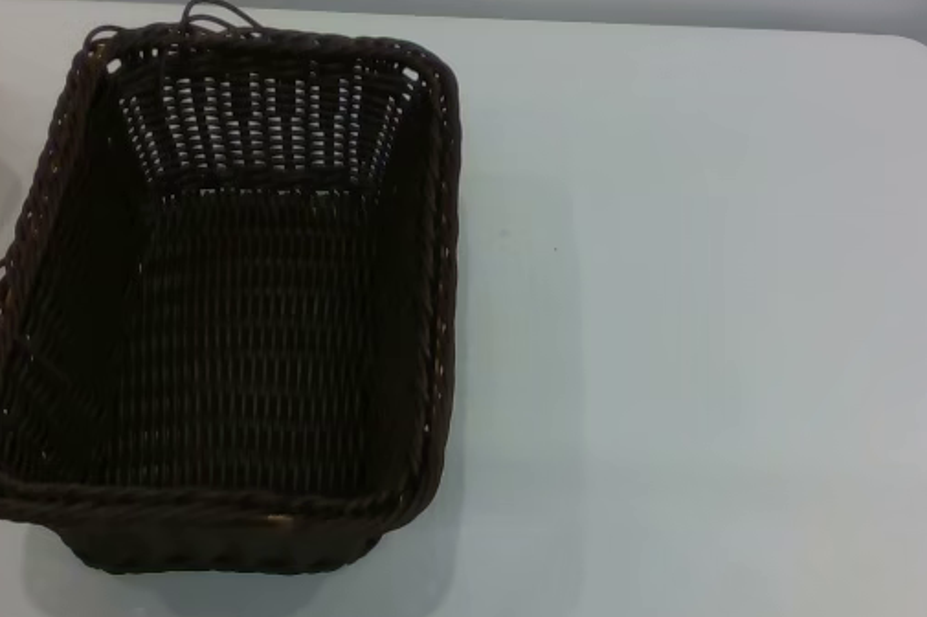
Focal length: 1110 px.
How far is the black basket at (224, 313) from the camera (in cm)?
55.7
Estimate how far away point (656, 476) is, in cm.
54.2
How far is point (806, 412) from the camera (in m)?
0.563
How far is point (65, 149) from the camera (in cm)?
52.2
